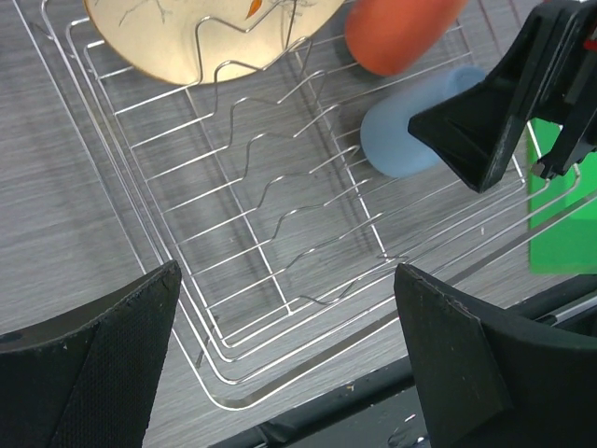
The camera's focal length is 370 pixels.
Estimate how far from the lens the point at column 338, row 283 is. Give it in mm.

about 368mm

Is it more than 570mm from the camera to the point at column 202, row 209?

nope

Compute the depth of the point at column 305, row 376 in camera coordinates. Give it in mm.

about 356mm

Along the optical axis, what's the offset from the point at column 500, row 358 to the point at column 140, row 202? Give it in mm.

about 247mm

The point at column 416, row 129 or the point at column 284, row 59, farther from camera?

the point at column 284, row 59

